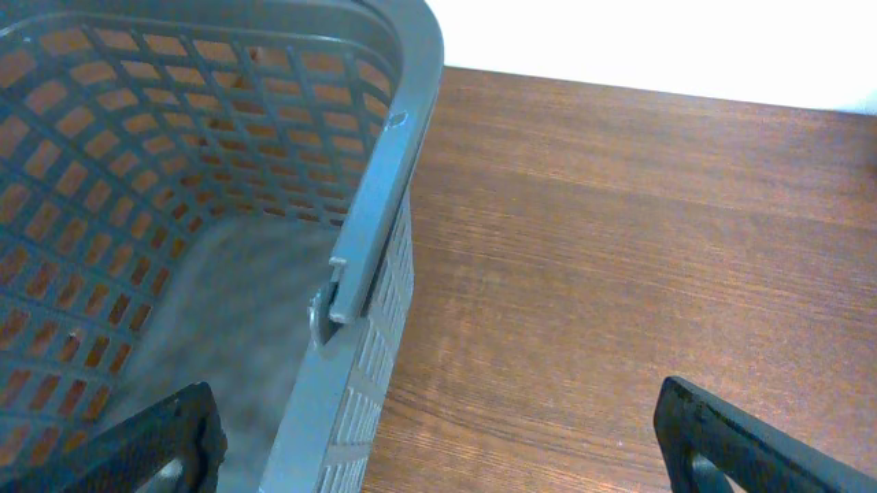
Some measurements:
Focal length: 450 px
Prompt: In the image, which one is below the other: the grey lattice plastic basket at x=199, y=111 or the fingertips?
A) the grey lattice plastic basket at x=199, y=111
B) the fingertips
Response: B

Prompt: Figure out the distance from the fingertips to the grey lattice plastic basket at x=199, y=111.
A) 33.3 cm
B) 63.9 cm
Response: A

